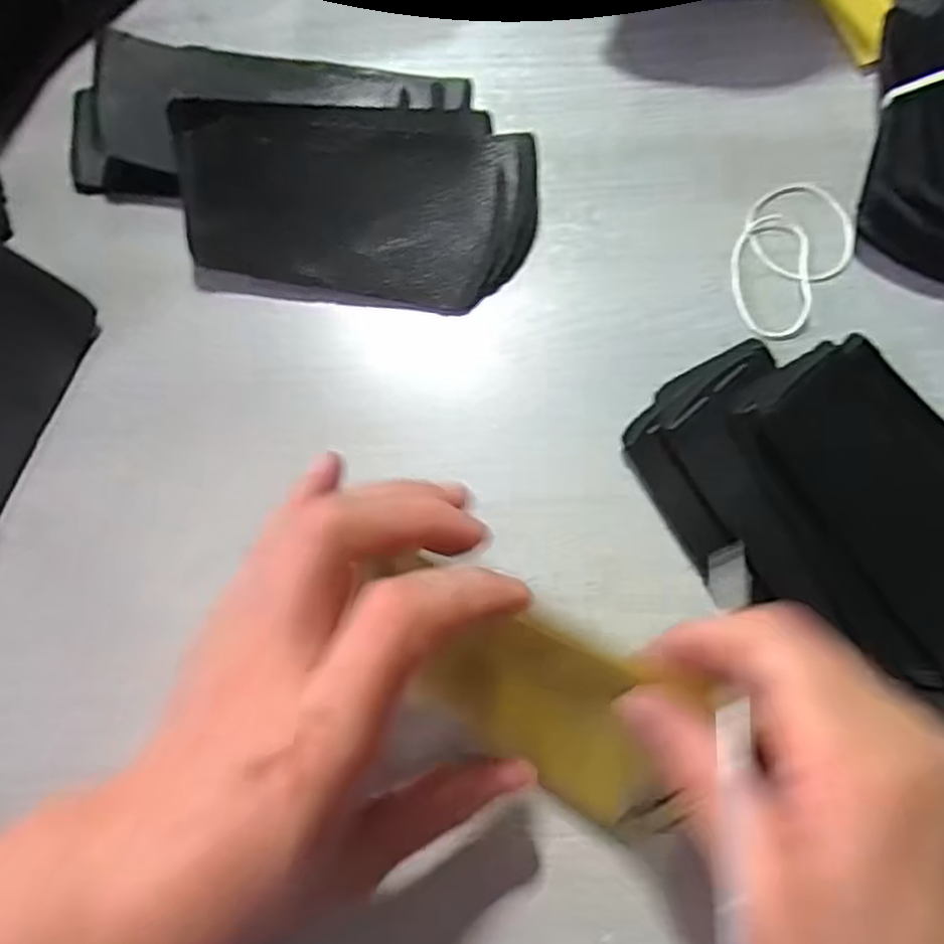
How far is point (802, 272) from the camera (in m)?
0.331
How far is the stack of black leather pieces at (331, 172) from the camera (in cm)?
32.7
